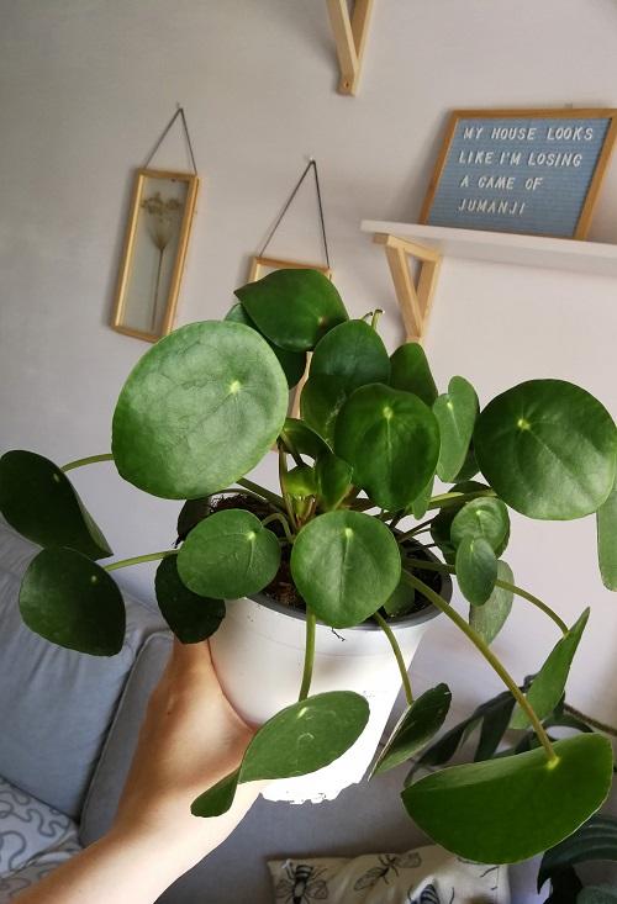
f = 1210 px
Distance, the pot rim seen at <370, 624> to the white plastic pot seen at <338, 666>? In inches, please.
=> around 1.0 in
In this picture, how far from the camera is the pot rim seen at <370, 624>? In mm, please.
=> around 542 mm
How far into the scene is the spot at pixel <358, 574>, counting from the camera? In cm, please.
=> around 49.6 cm
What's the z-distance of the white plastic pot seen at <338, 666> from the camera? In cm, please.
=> around 54.7 cm
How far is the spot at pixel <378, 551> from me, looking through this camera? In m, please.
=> around 0.497 m
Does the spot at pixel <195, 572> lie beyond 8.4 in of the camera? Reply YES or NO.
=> YES
